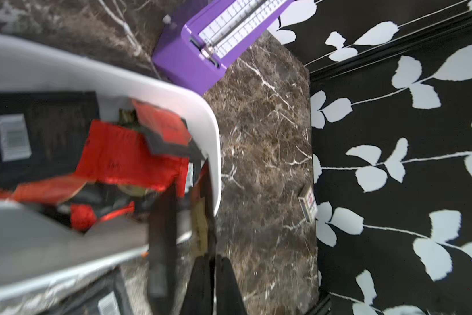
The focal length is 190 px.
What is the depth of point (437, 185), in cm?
49.0
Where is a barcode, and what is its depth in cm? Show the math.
Position in the image: (12, 127)
Endpoints: (10, 114), (17, 159)
Size in pixels = sqrt((17 - 10)^2 + (159 - 114)^2) = 46 px
Real size ≈ 3.6 cm
Distance = focal length * real size / size in pixels = 190 * 3.6 / 46 = 14.9 cm
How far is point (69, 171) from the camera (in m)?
0.173
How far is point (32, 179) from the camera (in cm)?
15.8
